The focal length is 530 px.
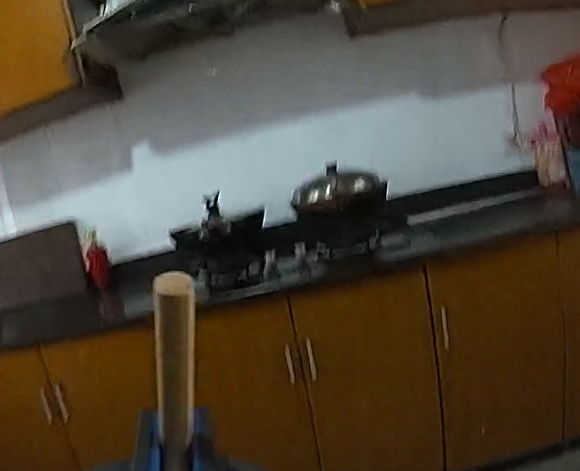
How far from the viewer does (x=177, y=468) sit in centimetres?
9.9

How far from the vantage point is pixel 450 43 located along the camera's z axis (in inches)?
73.46

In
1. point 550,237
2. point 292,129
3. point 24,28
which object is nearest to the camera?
point 550,237

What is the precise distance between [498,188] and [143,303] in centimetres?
135.1

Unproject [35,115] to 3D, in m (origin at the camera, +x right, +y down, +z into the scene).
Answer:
(-0.878, -0.449, 1.686)

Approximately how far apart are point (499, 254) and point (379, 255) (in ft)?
1.121

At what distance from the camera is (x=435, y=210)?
6.279 feet

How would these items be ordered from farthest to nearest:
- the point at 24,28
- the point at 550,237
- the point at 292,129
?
1. the point at 292,129
2. the point at 24,28
3. the point at 550,237

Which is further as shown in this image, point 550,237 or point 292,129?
point 292,129

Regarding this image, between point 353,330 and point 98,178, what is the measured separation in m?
1.155

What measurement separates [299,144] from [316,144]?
2.33 inches

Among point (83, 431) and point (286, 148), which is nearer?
point (83, 431)

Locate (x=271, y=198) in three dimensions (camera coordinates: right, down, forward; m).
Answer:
(-0.066, -0.134, 1.929)

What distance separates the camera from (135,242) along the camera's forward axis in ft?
6.403

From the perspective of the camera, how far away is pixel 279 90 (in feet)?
6.218

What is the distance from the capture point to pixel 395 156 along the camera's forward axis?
190.8 centimetres

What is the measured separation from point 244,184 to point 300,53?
0.534 meters

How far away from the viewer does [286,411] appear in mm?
1430

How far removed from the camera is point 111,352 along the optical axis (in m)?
1.412

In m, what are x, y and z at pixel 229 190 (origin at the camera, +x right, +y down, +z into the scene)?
(-0.219, -0.164, 1.931)

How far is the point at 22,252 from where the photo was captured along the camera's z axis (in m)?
1.908

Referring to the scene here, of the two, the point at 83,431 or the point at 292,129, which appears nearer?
the point at 83,431

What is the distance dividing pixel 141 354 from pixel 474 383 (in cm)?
96.2
